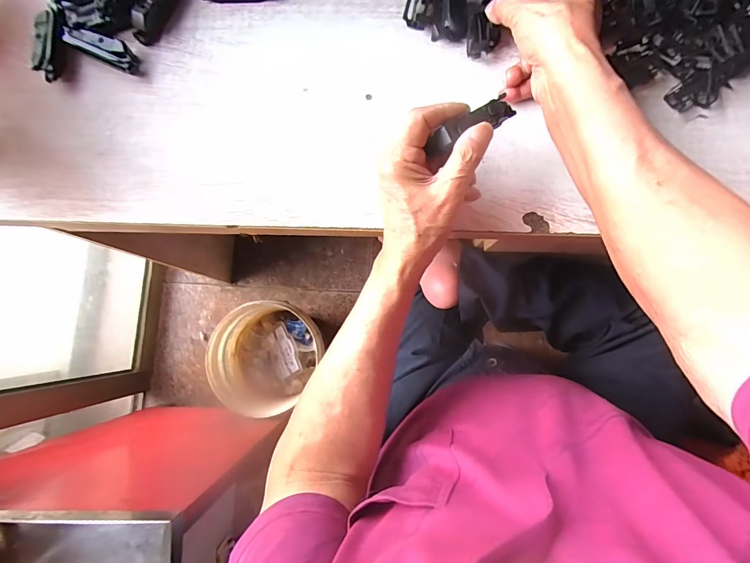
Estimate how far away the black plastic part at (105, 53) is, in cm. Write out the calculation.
Endpoints: (62, 27), (140, 65)
True size ≈ 8.6 cm
Size in the image = √((140 - 62)² + (65 - 27)²) = 87 px
Focal length ≈ 380 px
Depth = focal length · true size / size in the image = 380 · 8.6 / 87 = 37.6 cm
